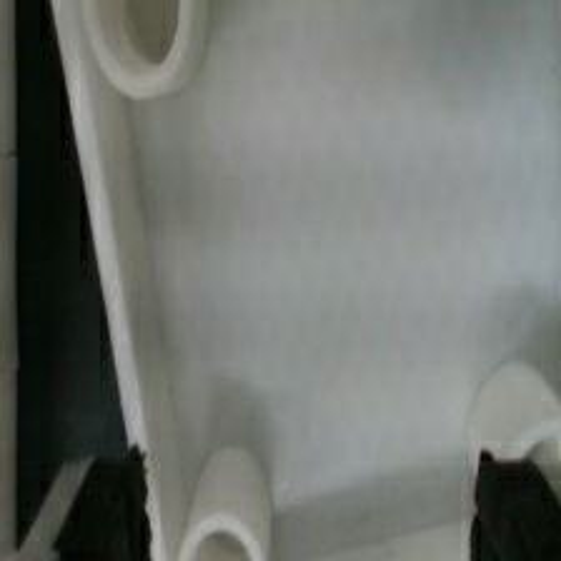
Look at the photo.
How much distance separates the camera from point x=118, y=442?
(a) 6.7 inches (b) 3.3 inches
(a) 6.7 inches
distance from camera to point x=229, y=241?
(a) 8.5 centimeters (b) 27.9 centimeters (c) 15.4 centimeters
(c) 15.4 centimeters
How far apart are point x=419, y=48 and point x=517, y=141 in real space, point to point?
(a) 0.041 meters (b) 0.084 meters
(a) 0.041 meters
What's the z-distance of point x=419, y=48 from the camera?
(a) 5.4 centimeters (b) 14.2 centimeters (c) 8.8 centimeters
(b) 14.2 centimeters
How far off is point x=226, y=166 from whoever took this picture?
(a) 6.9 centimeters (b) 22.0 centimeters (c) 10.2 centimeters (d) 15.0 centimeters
(d) 15.0 centimeters
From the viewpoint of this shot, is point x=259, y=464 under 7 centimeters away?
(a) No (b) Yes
(a) No
